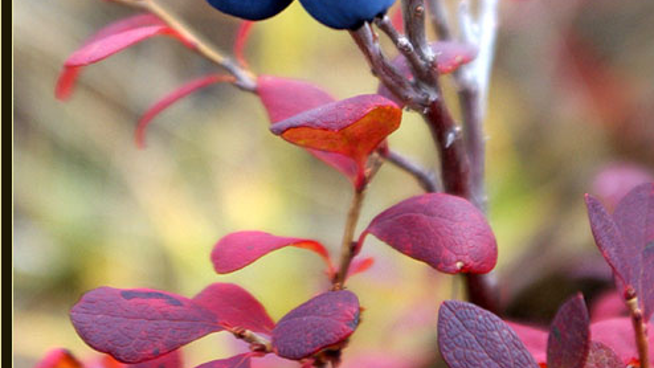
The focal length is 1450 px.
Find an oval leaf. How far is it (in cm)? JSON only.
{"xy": [139, 322], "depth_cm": 11.5}
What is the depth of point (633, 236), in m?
0.124
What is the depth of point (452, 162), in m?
0.130
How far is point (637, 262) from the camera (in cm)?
12.3
